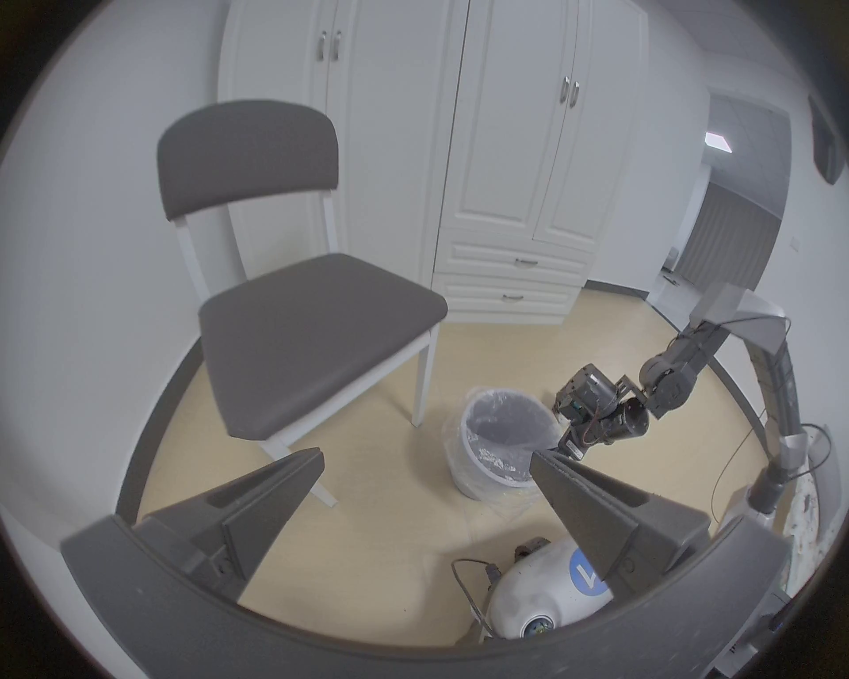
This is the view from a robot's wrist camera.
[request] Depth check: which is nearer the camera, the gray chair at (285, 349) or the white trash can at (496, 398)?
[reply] gray chair
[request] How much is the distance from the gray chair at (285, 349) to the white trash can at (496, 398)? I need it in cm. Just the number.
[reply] 43.7
